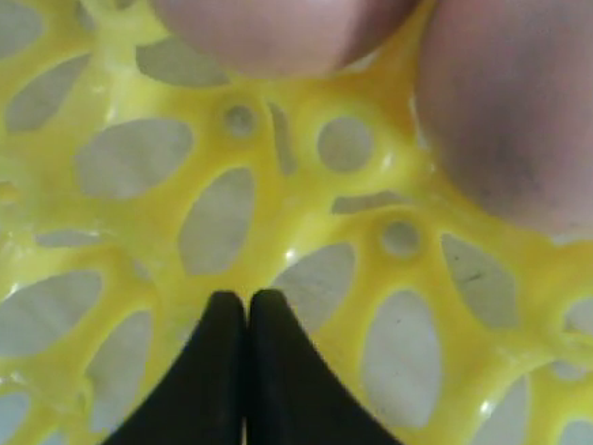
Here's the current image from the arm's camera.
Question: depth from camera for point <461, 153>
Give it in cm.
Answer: Approx. 9.4 centimetres

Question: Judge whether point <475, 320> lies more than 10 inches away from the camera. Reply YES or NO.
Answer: NO

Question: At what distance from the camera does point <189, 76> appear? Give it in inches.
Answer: Approx. 6.1 inches

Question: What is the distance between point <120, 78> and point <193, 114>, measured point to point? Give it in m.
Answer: Approx. 0.026 metres

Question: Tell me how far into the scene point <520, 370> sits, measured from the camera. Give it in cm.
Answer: Approx. 12.8 centimetres

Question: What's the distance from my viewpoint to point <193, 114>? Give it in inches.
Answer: Approx. 6.1 inches

